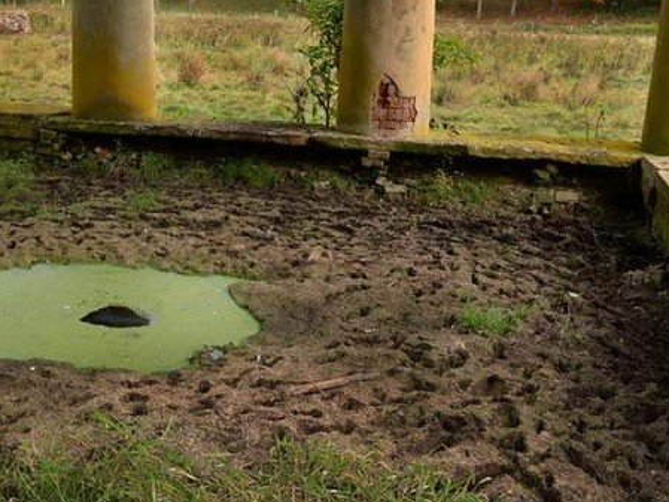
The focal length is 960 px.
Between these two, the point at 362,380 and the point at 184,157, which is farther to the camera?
the point at 184,157

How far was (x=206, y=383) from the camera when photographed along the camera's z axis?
4.54m

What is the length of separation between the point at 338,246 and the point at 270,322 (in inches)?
65.4

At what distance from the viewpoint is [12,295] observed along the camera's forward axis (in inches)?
231

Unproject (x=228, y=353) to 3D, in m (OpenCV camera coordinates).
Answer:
(-0.56, 0.55, 5.05)

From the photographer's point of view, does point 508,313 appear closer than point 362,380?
No

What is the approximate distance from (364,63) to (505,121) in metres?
4.99

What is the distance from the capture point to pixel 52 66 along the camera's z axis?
18445mm

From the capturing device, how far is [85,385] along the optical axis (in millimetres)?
4458

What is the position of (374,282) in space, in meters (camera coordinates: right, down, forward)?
(0.26, 0.20, 6.28)

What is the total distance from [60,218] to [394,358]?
11.9 feet

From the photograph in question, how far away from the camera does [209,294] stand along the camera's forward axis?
6100 mm

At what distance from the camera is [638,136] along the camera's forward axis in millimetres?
12053

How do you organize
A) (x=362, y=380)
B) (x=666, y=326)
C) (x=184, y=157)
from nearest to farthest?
(x=362, y=380)
(x=666, y=326)
(x=184, y=157)

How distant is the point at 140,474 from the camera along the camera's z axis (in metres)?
3.50

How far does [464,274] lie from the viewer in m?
6.48

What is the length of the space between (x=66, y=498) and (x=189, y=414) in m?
0.87

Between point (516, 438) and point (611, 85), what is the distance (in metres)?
14.1

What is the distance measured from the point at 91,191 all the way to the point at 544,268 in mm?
4023

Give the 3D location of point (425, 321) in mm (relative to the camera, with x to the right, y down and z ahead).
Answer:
(516, 402, 5592)

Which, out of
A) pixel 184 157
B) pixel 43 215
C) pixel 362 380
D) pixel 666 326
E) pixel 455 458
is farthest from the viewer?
pixel 184 157

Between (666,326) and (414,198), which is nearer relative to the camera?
(666,326)

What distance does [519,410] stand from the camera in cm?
433
